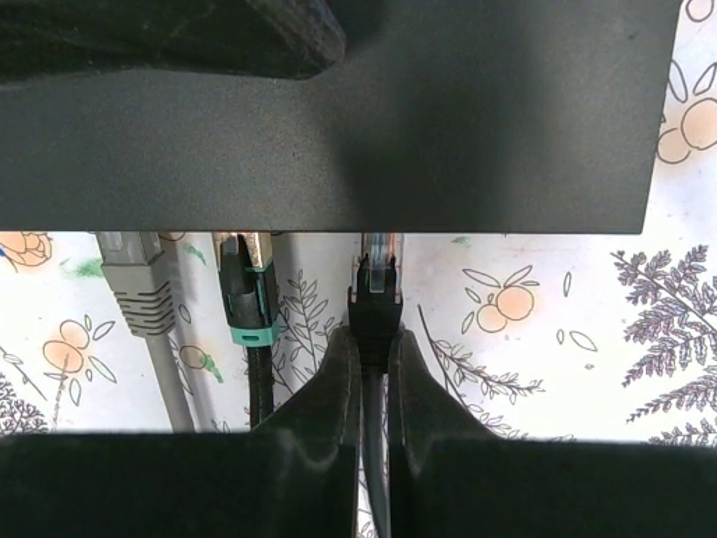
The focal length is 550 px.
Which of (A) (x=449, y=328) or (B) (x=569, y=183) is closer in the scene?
(B) (x=569, y=183)

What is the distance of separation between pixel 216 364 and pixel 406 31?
110 millimetres

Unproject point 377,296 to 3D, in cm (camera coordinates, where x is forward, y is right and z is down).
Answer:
(12.8, 0.4, 0.6)

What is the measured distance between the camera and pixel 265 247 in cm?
12.8

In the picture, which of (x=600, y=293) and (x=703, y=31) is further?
(x=600, y=293)

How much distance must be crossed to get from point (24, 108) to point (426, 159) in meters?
0.079

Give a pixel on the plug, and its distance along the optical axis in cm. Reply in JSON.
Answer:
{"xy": [375, 283], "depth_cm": 12.7}

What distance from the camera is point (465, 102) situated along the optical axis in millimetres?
98

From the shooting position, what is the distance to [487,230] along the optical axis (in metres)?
0.109

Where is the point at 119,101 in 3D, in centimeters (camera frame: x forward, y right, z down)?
(10.7, -4.6, -3.2)

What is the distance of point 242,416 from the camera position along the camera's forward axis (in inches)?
6.73

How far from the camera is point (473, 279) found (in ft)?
0.462

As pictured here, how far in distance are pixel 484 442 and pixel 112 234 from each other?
116mm

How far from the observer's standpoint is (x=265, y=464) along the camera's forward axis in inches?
1.31

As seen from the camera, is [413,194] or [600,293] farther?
[600,293]

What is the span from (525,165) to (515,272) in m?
0.043

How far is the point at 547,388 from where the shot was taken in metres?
0.152

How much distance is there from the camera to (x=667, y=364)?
0.143 meters
